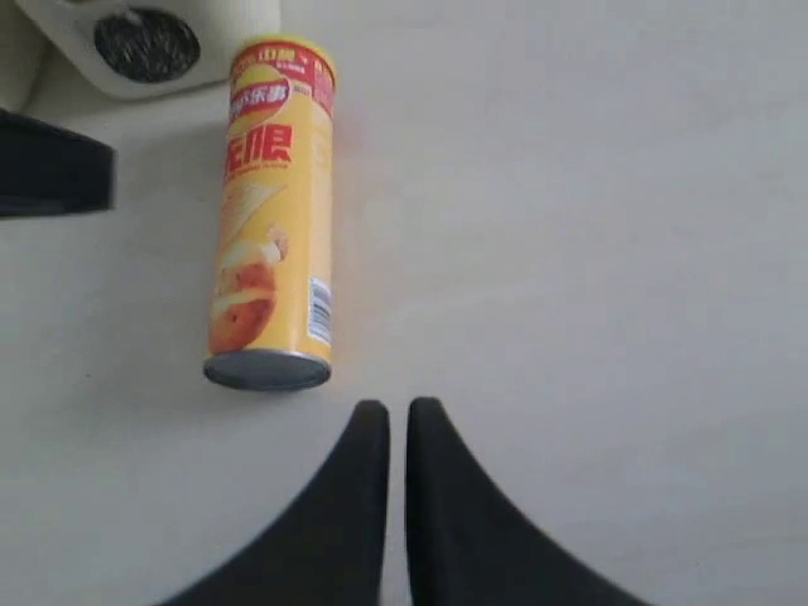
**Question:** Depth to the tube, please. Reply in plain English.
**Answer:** The tube has a depth from the camera of 331 mm.

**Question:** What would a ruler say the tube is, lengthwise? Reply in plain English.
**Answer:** Taking its longest dimension, the tube measures about 219 mm.

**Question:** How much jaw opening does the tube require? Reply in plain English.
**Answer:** The tube has a width of 61 mm.

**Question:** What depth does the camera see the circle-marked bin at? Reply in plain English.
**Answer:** Looking through the camera, the circle-marked bin is about 431 mm away.

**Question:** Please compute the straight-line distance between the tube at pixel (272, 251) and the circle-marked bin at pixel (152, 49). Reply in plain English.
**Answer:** The circle-marked bin lies at a distance from the tube of about 202 mm.

